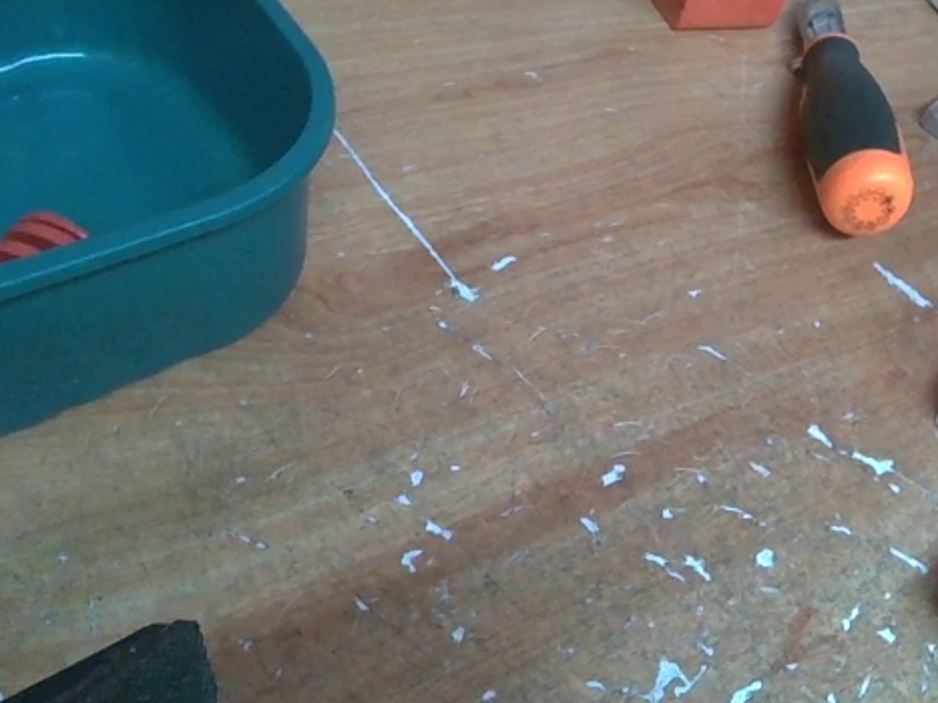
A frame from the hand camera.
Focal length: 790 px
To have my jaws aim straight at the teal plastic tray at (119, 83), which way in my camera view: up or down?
Up, as the camera sees it.

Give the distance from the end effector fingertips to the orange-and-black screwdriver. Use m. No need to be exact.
The fingertips are 0.25m from the orange-and-black screwdriver.

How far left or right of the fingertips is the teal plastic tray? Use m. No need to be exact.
Looks like 0.16m to the left.

